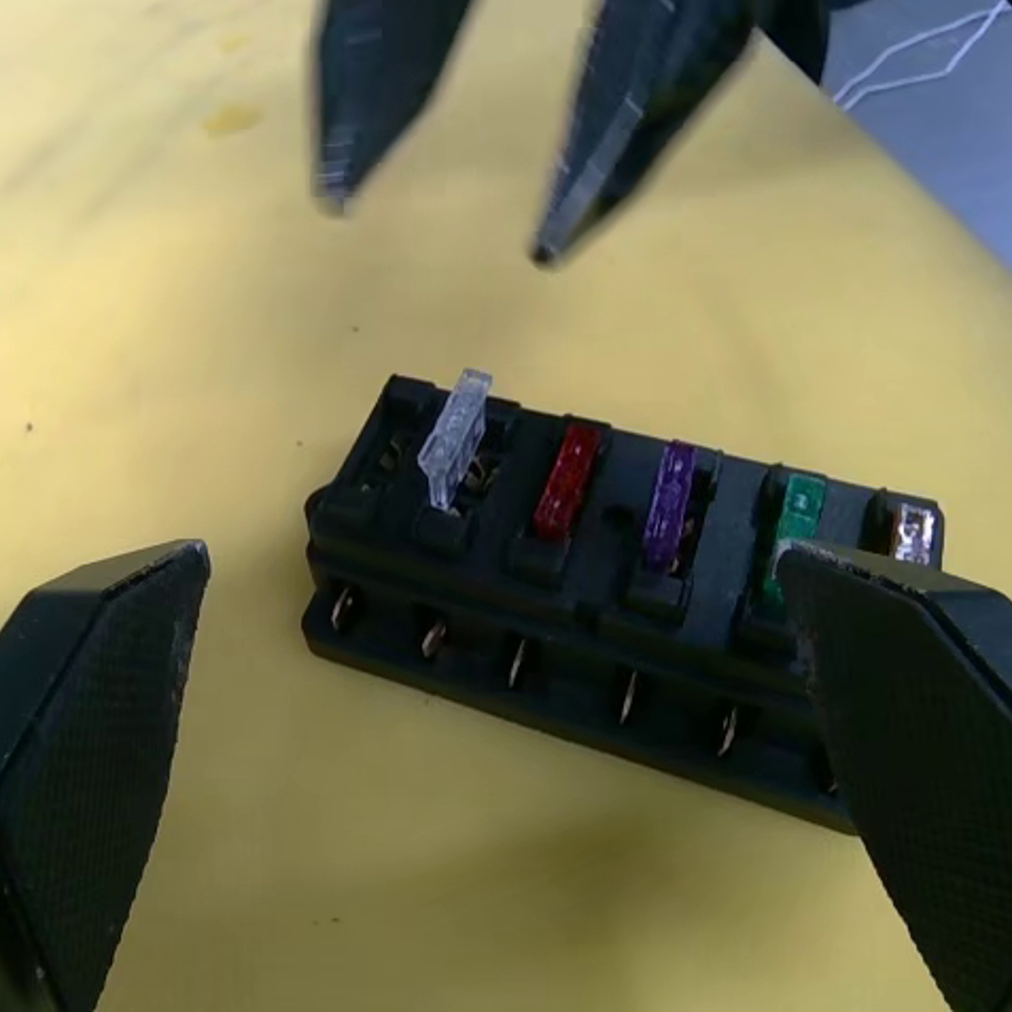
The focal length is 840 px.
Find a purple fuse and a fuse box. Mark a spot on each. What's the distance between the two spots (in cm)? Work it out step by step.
Purple fuse: pixel (662, 529), depth ≈ 12.6 cm
Fuse box: pixel (561, 576), depth ≈ 12.6 cm
Difference across the image ≈ 1.7 cm
Depth difference = 12.6 - 12.6 = 0.0 cm
Straight-line distance = √(difference across the image² + depth difference²) = √(1.7² + 0.0²) = 1.7 cm
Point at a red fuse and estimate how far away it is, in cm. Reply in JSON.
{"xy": [565, 491], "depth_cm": 13.3}
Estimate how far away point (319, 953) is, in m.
0.115
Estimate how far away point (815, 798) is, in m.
0.121
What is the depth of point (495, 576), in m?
0.129
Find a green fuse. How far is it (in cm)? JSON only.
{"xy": [805, 491], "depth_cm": 12.7}
